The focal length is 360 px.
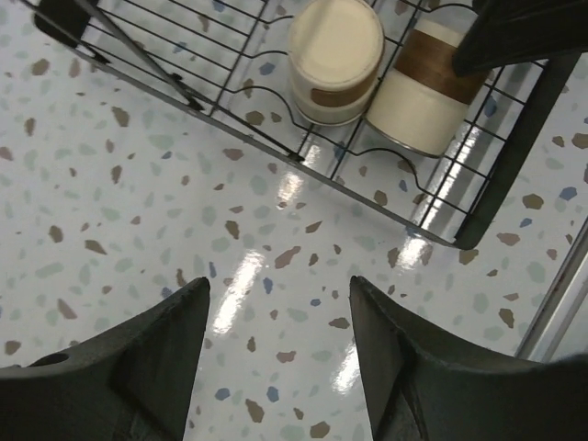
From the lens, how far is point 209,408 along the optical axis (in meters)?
0.36

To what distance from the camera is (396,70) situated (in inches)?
10.64

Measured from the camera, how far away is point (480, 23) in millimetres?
195

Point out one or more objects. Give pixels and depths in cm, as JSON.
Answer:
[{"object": "table", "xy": [138, 184], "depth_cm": 36.1}]

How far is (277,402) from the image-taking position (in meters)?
0.35

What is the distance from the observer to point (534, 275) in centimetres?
33.2

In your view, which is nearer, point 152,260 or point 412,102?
point 412,102

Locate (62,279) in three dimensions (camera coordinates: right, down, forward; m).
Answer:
(-0.247, 0.059, 0.370)

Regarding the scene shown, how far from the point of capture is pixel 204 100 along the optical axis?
346mm

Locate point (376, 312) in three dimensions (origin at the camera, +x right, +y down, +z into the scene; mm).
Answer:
(22, 26, 103)

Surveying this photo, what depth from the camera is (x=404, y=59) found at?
0.26 meters

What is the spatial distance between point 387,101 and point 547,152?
0.17m

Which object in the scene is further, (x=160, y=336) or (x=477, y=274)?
(x=477, y=274)

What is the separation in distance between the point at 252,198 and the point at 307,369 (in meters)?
0.18

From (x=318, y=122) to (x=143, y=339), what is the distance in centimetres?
26.2

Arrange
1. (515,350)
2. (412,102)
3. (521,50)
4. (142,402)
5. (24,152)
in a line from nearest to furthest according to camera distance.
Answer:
(142,402)
(521,50)
(412,102)
(515,350)
(24,152)

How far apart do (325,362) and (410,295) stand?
105 mm

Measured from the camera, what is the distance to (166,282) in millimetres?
361
